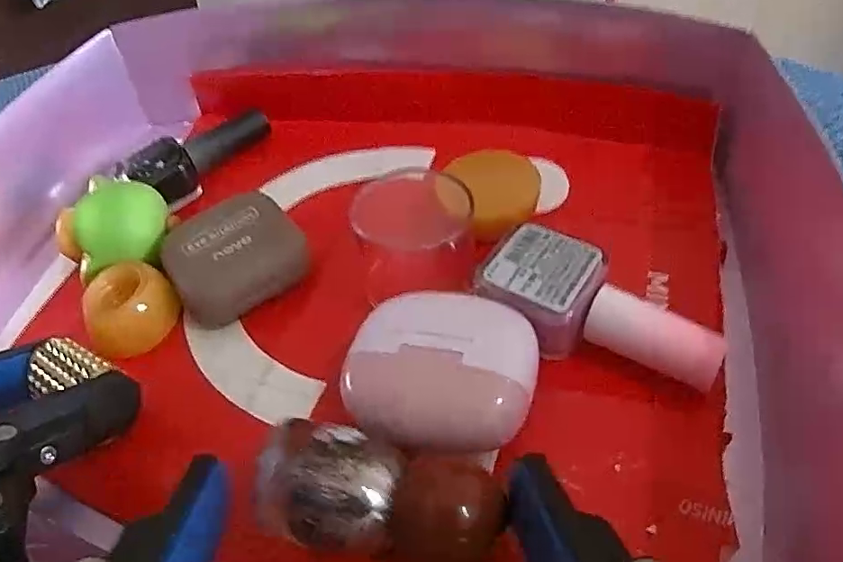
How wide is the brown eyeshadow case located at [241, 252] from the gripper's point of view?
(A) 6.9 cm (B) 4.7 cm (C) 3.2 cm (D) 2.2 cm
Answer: B
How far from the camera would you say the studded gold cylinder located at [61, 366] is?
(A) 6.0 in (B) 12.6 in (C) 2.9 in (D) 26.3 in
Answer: A
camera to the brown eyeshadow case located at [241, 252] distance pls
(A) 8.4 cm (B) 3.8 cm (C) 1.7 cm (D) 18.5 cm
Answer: D
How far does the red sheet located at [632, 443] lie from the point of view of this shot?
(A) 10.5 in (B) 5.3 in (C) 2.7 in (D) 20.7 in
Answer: B
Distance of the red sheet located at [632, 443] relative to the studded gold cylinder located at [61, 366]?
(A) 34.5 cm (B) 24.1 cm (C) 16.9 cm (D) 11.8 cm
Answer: C
